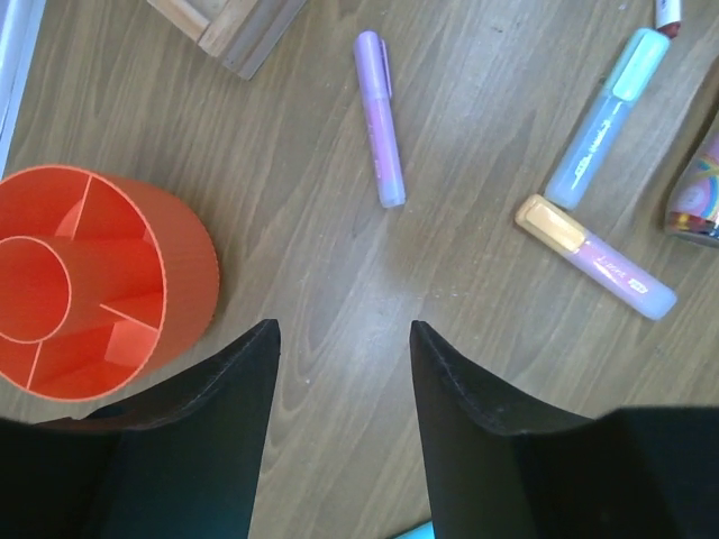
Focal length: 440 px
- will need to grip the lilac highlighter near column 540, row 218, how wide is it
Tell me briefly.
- About 2.2 cm across.
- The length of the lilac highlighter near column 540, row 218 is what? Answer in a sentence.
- That's around 11.8 cm.
